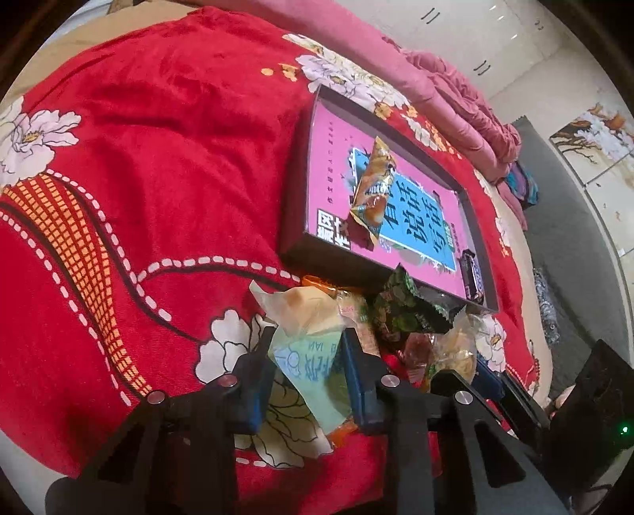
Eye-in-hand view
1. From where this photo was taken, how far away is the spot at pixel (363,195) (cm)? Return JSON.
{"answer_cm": 19.5}
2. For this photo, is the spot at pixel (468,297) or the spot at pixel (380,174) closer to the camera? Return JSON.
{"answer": "spot at pixel (380,174)"}
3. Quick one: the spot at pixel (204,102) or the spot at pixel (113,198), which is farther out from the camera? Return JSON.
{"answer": "spot at pixel (204,102)"}
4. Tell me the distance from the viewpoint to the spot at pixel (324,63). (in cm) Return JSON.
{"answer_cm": 29.9}
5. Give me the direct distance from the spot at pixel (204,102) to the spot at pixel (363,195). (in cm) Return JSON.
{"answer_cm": 16.4}
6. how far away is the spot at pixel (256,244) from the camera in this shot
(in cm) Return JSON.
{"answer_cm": 14.7}
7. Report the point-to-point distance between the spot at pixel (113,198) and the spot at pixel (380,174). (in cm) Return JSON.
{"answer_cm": 20.7}
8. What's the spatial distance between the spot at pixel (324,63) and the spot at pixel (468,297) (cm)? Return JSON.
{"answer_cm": 42.1}
